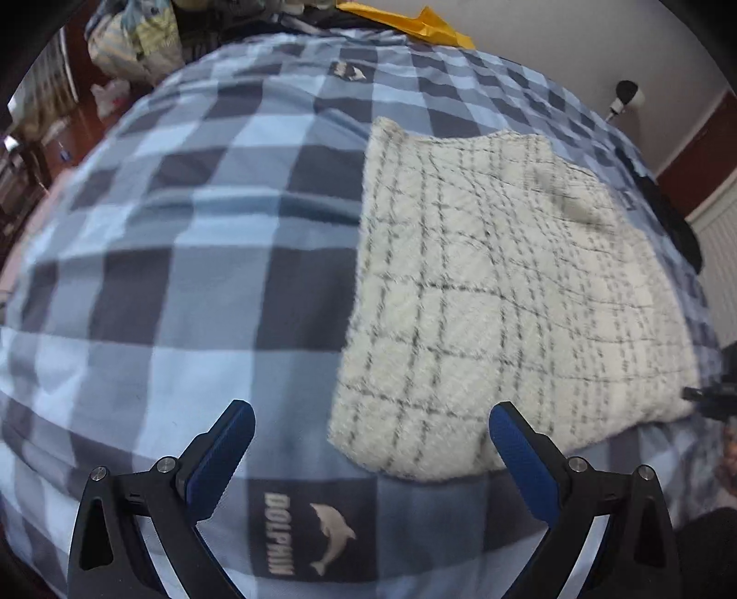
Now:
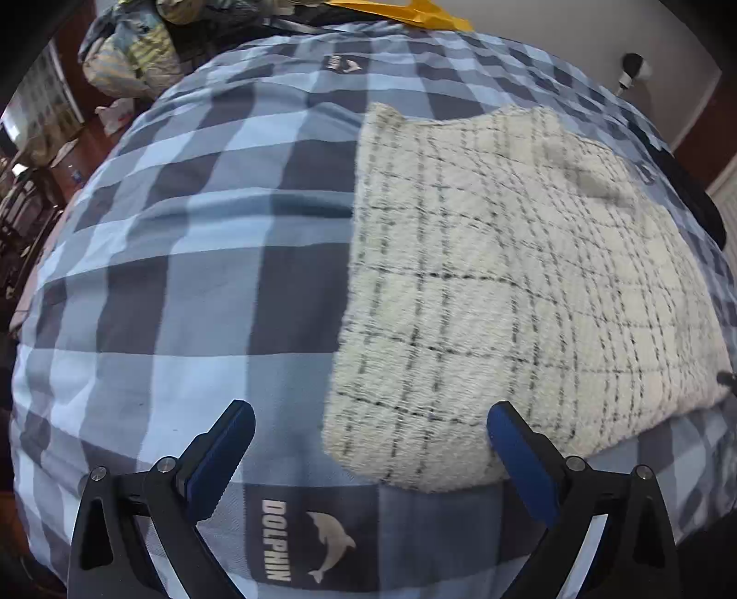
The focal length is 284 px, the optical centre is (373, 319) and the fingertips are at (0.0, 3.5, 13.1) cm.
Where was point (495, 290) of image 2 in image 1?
[486, 301]
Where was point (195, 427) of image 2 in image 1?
[197, 421]
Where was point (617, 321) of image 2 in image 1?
[587, 335]
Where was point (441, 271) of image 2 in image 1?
[440, 282]
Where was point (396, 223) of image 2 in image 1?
[400, 236]
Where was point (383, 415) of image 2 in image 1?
[387, 407]
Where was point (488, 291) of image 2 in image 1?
[480, 302]
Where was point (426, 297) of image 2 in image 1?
[426, 304]
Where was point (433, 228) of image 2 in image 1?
[433, 243]
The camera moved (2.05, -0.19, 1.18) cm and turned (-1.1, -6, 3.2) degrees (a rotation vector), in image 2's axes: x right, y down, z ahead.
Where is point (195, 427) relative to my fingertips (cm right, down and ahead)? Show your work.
Match in image 1: (197, 421)
Lens distortion: too large to triangulate
Depth by eye: about 13.9 cm
Right of the camera: about -10.8 cm
Down from the camera: about 6.6 cm
From the fingertips = (right, down, depth) - fingertips = (-10.8, 6.6, 13.9) - (0.0, 3.5, 13.1) = (-10.8, 3.1, 0.8) cm
Would the fingertips close on that exact spot? no
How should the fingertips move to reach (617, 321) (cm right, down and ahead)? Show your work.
Match in image 1: (587, 335)
Lens distortion: too large to triangulate
Depth by eye: about 14.6 cm
Right of the camera: about 17.2 cm
Down from the camera: about 0.2 cm
From the fingertips = (right, down, depth) - fingertips = (17.2, 0.2, 14.6) - (0.0, 3.5, 13.1) = (17.2, -3.3, 1.5) cm
Would the fingertips close on that exact spot? no
